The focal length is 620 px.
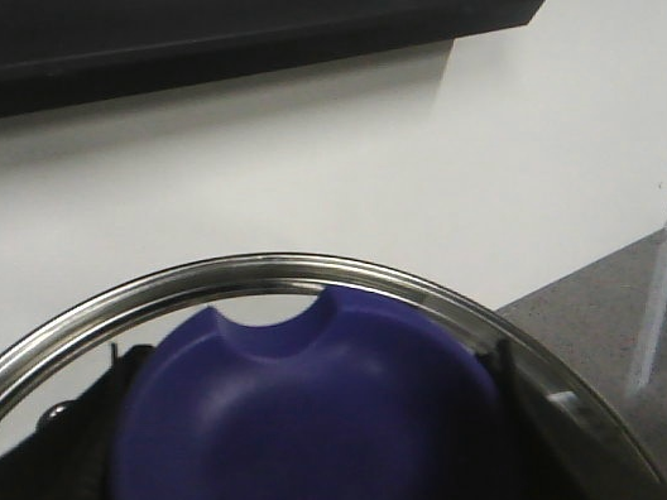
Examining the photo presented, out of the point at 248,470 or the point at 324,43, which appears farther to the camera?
the point at 324,43

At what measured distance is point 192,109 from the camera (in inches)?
15.16

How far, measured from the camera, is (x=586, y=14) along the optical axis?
571mm

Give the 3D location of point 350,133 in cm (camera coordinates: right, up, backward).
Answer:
(1.3, 8.9, -46.6)

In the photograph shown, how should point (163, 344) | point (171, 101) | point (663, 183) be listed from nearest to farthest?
1. point (163, 344)
2. point (171, 101)
3. point (663, 183)

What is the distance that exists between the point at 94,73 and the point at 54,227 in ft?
0.385

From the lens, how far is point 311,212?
0.472 metres

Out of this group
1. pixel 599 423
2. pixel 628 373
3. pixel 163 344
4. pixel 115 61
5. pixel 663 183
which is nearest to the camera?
pixel 163 344

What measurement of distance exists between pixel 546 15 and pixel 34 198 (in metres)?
0.443

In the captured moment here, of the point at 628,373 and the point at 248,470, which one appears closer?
the point at 248,470

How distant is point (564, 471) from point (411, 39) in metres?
0.351

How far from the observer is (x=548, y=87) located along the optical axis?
579 millimetres

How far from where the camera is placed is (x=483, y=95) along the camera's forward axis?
534 mm

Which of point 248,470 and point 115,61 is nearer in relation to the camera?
point 248,470

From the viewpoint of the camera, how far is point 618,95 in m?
0.647

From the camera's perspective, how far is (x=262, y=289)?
18.7 cm

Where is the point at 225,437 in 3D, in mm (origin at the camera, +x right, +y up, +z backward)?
(-16, -27, -92)

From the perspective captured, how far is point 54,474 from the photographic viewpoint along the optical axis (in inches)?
2.76

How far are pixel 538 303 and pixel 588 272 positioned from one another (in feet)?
0.295

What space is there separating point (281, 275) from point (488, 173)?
0.426m

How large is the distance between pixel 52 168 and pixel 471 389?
1.039 feet

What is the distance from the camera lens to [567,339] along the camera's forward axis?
2.005 feet

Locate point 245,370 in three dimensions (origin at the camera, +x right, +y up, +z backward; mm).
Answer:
(-13, -18, -96)
